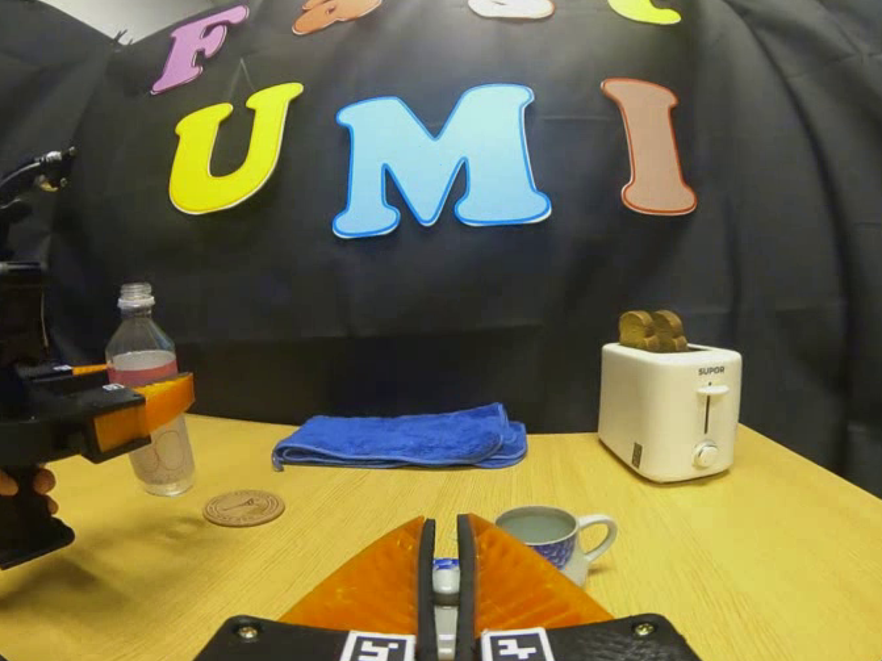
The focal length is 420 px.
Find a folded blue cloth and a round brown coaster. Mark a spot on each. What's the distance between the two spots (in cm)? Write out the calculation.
Folded blue cloth: pixel (400, 435), depth ≈ 58.7 cm
Round brown coaster: pixel (243, 507), depth ≈ 37.8 cm
Gap across the image ≈ 15.7 cm
Depth gap = 58.7 - 37.8 = 20.9 cm
Distance = √(gap across the image² + depth gap²) = √(15.7² + 20.9²) = 26.1 cm
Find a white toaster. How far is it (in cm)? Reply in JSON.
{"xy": [669, 408], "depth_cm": 39.2}
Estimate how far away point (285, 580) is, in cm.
26.2
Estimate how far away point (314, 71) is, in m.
0.668
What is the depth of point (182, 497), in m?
0.390
